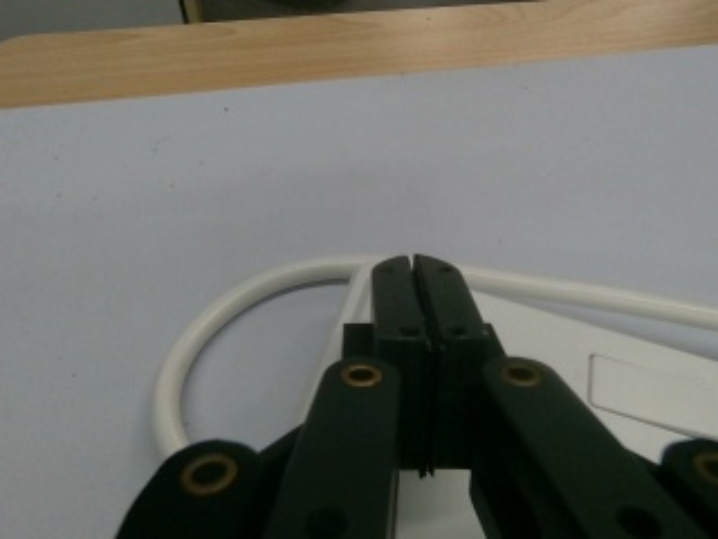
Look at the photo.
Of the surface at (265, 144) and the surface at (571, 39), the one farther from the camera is the surface at (571, 39).
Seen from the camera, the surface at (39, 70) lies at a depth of 24.5 cm.
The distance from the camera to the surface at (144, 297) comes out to 14.8 cm.
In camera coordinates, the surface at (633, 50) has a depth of 29.3 cm.
